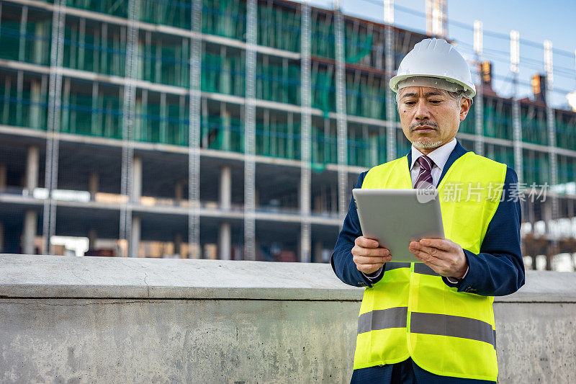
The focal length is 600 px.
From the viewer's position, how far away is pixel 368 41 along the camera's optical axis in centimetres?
4062

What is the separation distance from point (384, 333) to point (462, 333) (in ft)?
0.80

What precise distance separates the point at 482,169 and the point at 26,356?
1.95 m

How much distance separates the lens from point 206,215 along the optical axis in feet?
111

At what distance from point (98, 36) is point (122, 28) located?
55.9 inches

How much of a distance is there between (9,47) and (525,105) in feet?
112

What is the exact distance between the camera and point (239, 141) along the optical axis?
3528 centimetres

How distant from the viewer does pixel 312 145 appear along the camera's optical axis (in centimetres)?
3644

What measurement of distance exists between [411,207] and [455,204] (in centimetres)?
35

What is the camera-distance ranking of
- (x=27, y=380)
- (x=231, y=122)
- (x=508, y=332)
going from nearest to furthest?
1. (x=27, y=380)
2. (x=508, y=332)
3. (x=231, y=122)

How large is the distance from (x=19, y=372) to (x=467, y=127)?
1621 inches

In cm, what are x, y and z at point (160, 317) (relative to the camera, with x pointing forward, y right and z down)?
(274, -58, 57)

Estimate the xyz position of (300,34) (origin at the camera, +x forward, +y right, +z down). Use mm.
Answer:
(38094, 798, -9983)

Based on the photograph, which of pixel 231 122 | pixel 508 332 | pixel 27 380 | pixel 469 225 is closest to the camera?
pixel 469 225

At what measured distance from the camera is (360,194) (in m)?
1.69

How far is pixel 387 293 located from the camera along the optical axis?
199 centimetres

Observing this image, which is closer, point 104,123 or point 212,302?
point 212,302

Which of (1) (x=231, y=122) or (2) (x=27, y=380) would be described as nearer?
(2) (x=27, y=380)

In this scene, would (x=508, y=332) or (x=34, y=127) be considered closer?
(x=508, y=332)

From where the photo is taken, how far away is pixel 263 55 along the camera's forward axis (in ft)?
121

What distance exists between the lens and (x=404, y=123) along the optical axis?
2.15 meters

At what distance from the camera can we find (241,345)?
9.61 feet

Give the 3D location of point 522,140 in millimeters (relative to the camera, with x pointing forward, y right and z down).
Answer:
(43500, 16944, -3696)
